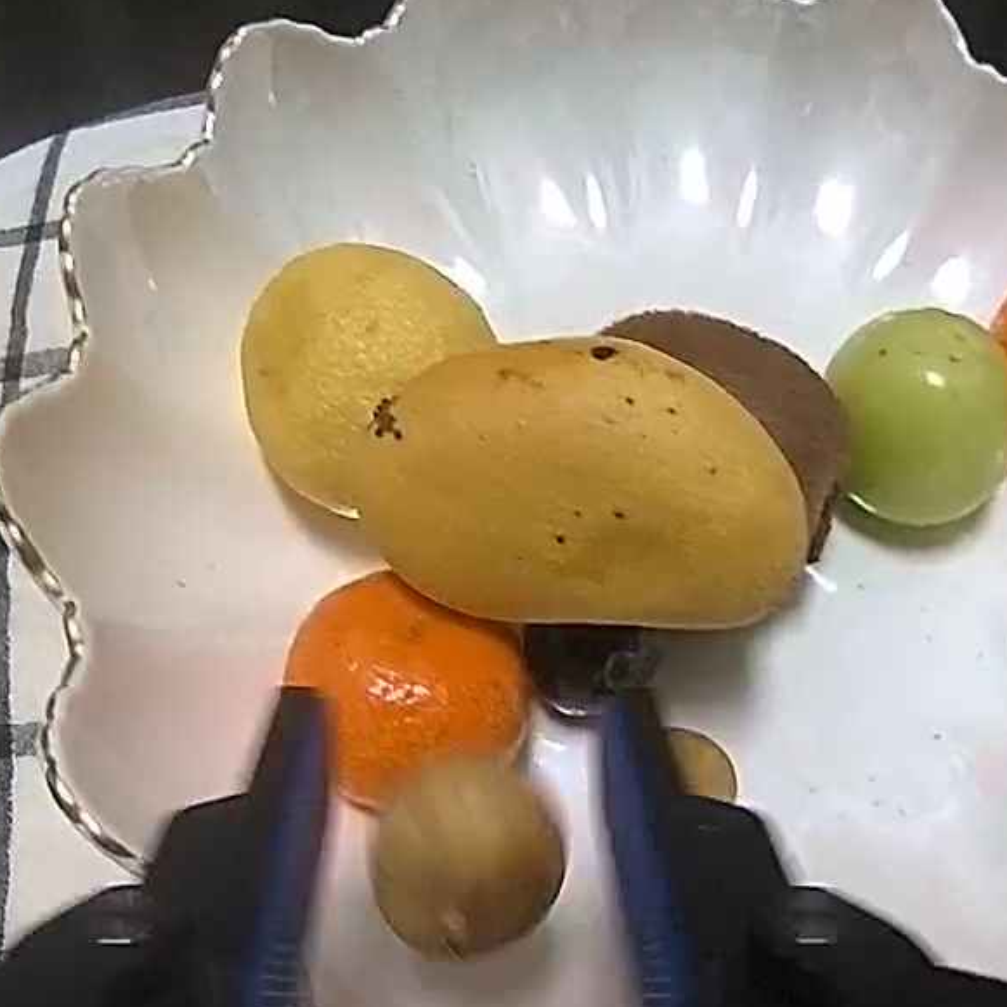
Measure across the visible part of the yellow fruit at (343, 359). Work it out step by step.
Actual size ≈ 5.2 cm
Endpoints: (264, 461), (421, 260)
Size in pixels = √((421 − 264)² + (461 − 260)²) = 255 px
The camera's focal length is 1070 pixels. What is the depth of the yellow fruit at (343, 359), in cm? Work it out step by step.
Depth = focal length × actual size / size in pixels = 1070 × 5.2 / 255 = 21.8 cm
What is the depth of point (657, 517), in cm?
16.5
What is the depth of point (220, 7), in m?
0.744
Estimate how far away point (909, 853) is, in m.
0.195
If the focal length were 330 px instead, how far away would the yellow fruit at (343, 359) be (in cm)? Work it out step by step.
Depth = focal length × actual size / size in pixels = 330 × 5.2 / 255 = 6.7 cm
